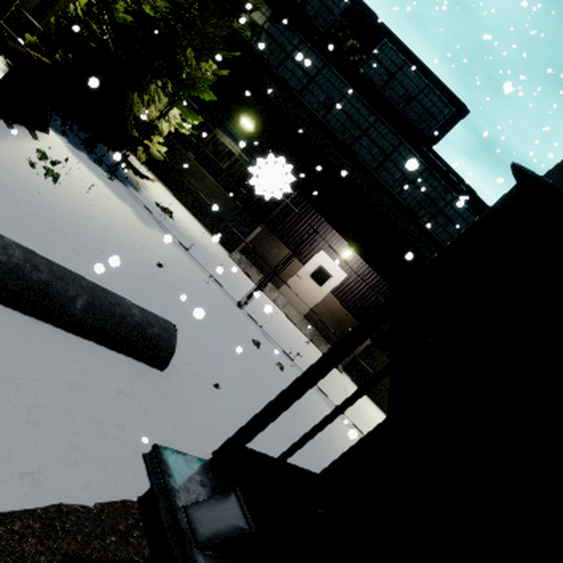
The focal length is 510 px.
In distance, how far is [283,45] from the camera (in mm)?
18443

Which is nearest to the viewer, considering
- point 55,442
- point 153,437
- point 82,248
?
point 55,442

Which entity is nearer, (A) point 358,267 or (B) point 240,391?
(B) point 240,391

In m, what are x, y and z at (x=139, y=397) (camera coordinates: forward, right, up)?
(6.78, -1.94, -1.59)

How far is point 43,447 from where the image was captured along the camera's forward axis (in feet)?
15.5

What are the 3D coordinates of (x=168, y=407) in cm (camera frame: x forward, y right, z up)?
(721, -164, -182)

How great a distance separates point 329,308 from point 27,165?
14.0 meters

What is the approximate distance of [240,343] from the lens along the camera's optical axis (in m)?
12.1

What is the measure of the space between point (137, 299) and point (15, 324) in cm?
352

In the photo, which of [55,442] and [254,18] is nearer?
[55,442]

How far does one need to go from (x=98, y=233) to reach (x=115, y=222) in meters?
1.47

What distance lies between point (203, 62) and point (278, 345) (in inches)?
355

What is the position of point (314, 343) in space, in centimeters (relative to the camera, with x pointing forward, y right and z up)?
(1920, 120, -234)

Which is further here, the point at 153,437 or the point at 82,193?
the point at 82,193

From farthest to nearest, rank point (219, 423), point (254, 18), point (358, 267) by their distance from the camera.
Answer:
point (358, 267)
point (254, 18)
point (219, 423)

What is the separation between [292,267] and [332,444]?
10.3 meters

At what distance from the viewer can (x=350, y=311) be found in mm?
21379

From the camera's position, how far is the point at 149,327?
24.8 feet

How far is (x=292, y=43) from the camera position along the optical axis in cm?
1843

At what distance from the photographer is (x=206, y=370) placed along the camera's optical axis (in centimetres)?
932

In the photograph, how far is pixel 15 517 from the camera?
154 inches

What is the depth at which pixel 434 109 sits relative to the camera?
21.3 meters

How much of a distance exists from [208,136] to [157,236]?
23.4 ft
